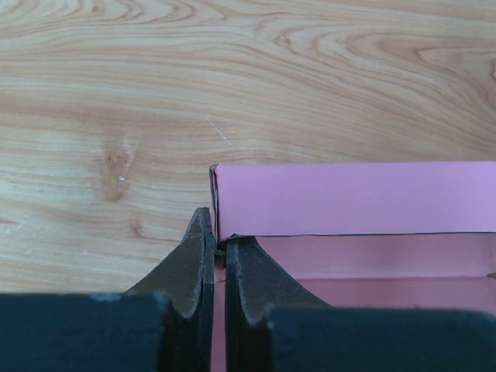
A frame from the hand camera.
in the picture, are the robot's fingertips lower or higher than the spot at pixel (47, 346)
Higher
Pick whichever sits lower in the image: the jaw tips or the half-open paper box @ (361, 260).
The half-open paper box @ (361, 260)
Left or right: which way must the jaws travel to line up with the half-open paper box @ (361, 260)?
Right
